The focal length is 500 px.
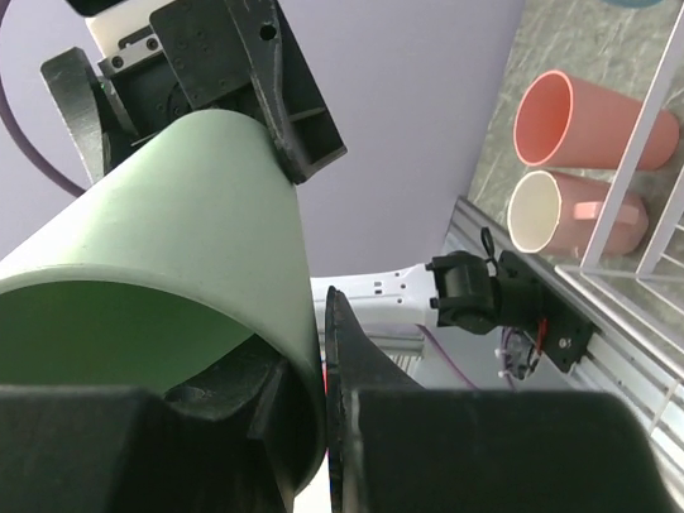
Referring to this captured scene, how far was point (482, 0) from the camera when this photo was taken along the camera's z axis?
29.26 inches

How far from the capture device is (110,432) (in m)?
0.032

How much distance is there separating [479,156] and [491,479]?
2.788 ft

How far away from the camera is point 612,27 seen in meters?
0.557

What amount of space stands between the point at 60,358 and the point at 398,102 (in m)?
0.734

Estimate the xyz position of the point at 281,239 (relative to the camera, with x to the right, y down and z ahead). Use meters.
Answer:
(-0.015, -0.004, 0.126)

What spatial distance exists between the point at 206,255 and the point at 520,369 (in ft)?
2.056

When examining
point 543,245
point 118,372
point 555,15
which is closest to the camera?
point 118,372

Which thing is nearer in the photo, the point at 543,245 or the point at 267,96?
the point at 267,96

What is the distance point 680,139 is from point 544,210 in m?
0.134

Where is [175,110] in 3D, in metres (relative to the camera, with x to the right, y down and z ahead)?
(-0.085, -0.074, 0.248)

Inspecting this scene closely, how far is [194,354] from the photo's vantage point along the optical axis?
15.2cm

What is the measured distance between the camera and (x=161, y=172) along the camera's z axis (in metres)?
0.124

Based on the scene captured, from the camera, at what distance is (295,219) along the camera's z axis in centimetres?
15.2

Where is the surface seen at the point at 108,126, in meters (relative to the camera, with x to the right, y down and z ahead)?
(-0.107, -0.059, 0.221)

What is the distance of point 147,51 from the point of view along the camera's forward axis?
0.789 feet

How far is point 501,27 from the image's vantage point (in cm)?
76.4

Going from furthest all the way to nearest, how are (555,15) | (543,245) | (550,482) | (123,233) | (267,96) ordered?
(555,15) → (543,245) → (267,96) → (123,233) → (550,482)

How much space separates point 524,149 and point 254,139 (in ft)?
1.225

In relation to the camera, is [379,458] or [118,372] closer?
[379,458]

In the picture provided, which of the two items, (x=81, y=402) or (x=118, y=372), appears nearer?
(x=81, y=402)

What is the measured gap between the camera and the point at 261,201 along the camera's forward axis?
0.134 m
